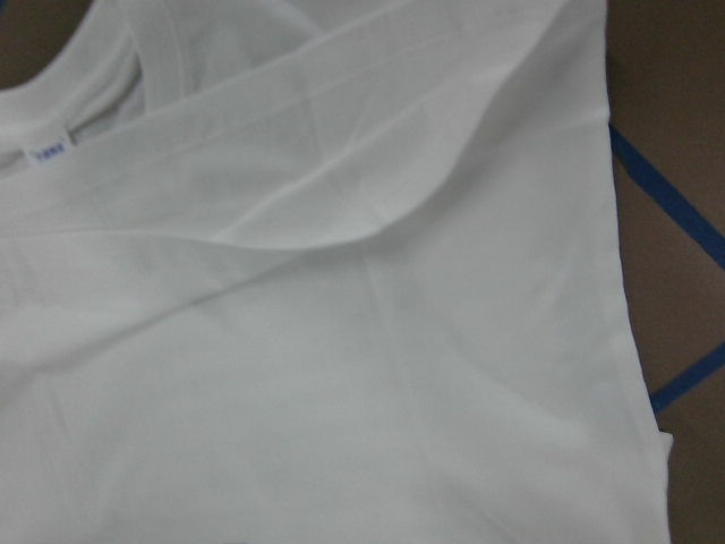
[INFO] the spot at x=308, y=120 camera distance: 262 mm
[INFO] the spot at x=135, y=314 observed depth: 321 mm
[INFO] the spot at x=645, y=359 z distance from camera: 271 mm
